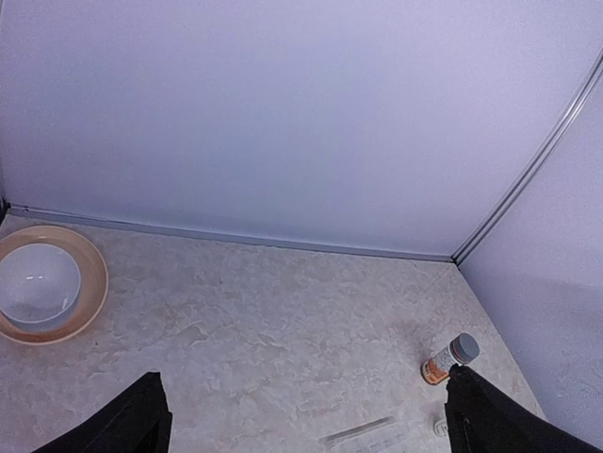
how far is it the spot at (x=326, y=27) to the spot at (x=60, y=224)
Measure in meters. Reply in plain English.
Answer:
Straight line: 0.518 m.
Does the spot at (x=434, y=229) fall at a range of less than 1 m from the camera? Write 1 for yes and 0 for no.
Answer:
1
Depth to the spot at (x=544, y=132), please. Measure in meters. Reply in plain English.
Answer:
Approximately 0.706 m.
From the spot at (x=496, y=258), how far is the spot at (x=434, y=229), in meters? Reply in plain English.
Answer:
Around 0.249 m.
